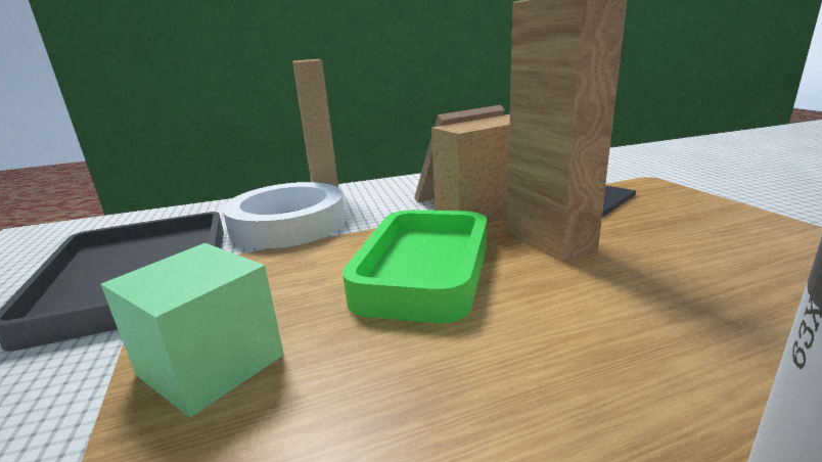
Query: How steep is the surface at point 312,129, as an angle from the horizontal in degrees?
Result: 90 deg
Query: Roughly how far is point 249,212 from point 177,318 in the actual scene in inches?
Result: 9.7 inches
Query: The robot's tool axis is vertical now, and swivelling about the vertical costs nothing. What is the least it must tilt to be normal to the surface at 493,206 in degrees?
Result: 90 deg
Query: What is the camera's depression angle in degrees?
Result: 22 deg
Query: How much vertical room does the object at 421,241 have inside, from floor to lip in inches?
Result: 0.6 inches
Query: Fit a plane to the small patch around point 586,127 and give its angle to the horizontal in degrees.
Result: 90 deg
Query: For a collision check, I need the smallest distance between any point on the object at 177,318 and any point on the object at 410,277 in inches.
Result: 1.9 inches
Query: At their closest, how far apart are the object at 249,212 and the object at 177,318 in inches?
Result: 4.3 inches
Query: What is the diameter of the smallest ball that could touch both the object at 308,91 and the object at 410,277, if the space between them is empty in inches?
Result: 4.8 inches
